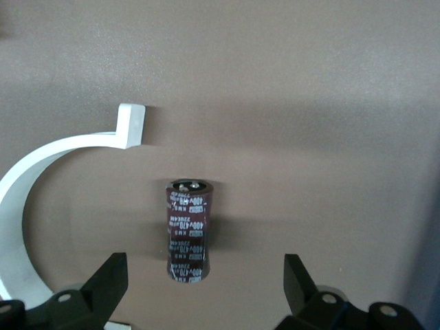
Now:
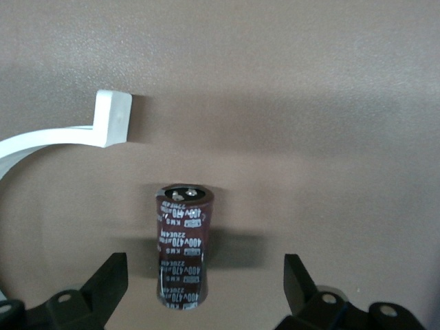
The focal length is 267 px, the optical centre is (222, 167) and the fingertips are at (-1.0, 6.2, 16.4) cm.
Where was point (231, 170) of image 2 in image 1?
[228, 166]
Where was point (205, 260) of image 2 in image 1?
[207, 241]
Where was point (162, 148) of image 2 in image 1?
[170, 149]
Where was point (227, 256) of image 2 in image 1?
[226, 239]
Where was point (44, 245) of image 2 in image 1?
[72, 232]
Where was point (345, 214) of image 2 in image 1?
[326, 203]
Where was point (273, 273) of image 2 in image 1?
[267, 253]
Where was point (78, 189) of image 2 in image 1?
[100, 184]
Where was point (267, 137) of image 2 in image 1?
[257, 138]
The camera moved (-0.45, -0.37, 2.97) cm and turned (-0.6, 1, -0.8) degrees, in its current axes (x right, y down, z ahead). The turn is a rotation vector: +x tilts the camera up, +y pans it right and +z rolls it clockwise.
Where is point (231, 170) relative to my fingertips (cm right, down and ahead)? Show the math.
In image 1: (228, 166)
Lens distortion: small
Corrected for the turn = (228, 166) rotated by (0.6, -1, 0.8) degrees = (223, 163)
Shift in x = 223 - 231 = -8 px, too small to triangulate
Depth by eye ≈ 15.0 cm
Right of the camera = (x - centre x) * depth / focal length = (231 - 222) * 15.0 / 267 = 0.5 cm
Down from the camera = (y - centre y) * depth / focal length = (170 - 167) * 15.0 / 267 = 0.2 cm
From the fingertips = (right, down, depth) - fingertips = (0.5, 0.2, 15.0) - (-1.0, 6.2, 16.4) = (1.5, -6.0, -1.4) cm
Would the fingertips close on that exact spot? no
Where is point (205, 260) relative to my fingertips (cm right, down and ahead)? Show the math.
In image 1: (207, 241)
Lens distortion: small
Corrected for the turn = (207, 241) rotated by (0.6, -1, 0.8) degrees = (201, 238)
Shift in y = 238 - 260 = -22 px
Pixels from centre = 238 - 167 = 71 px
Depth = (focal length * move down - pixels from centre * move ahead) / shift = (267 * (-0.37) - 71 * 2.97) / (-22) = (-98.79 - 210.87) / (-22) = -309.66 / (-22) = 14.1 cm
Right of the camera = (x - centre x) * depth / focal length = (205 - 222) * 14.1 / 267 = -0.9 cm
Down from the camera = (y - centre y) * depth / focal length = (260 - 167) * 14.1 / 267 = 4.9 cm
From the fingertips = (right, down, depth) - fingertips = (-0.9, 4.9, 14.1) - (-1.0, 6.2, 16.4) = (0.1, -1.3, -2.3) cm
Would the fingertips close on that exact spot? maybe
